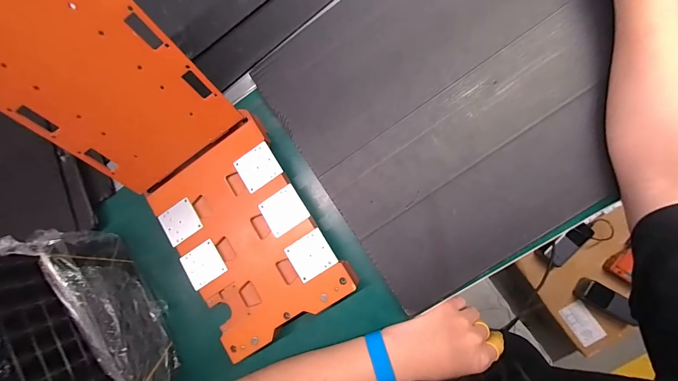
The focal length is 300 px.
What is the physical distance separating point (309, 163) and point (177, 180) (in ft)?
0.539

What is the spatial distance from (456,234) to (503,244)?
51mm

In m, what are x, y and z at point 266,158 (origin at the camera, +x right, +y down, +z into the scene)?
(-0.085, -0.038, 0.352)

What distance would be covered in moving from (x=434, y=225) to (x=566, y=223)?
13.8 cm

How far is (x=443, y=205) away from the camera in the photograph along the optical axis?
34.2 cm

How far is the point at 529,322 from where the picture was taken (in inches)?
39.23

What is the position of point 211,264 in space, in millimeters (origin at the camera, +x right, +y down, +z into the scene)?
(-151, 89, 357)

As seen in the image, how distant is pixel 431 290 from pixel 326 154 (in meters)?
0.200

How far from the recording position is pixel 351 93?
1.208ft

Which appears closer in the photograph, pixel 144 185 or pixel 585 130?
pixel 585 130

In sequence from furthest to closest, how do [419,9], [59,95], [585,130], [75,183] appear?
[75,183] > [419,9] > [585,130] > [59,95]

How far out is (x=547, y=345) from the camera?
3.191ft

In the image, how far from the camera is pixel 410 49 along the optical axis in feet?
1.177

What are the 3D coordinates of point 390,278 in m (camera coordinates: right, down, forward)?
(0.059, 0.102, 0.346)

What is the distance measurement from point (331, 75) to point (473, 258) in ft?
0.895

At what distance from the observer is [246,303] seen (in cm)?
34.8

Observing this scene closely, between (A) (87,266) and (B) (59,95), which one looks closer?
(B) (59,95)

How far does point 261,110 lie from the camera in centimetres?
38.9

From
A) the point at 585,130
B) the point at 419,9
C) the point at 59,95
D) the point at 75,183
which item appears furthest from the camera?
the point at 75,183

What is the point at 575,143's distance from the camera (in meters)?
0.323

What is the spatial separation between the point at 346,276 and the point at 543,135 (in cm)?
26.5

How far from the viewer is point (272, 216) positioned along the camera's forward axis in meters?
0.347

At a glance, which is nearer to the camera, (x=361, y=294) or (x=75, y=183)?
(x=361, y=294)
